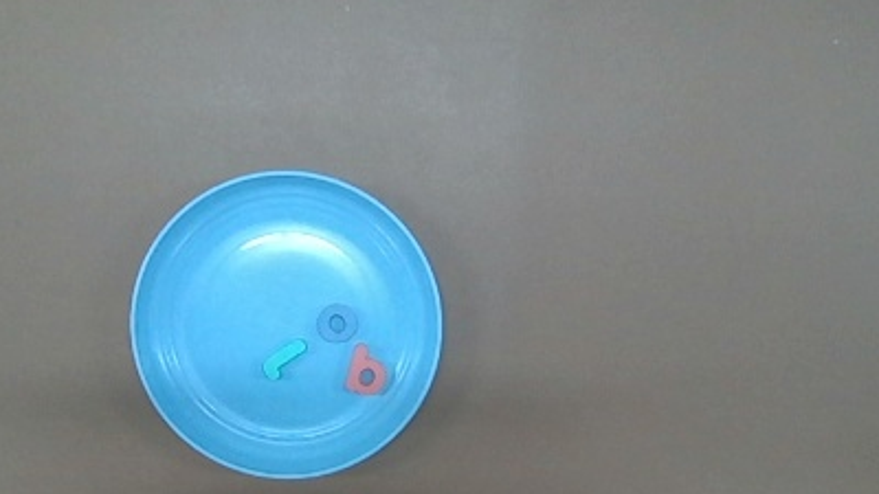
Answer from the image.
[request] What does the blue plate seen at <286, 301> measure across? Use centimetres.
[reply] 19.7 centimetres.
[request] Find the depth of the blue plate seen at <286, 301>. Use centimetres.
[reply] 55.7 centimetres.
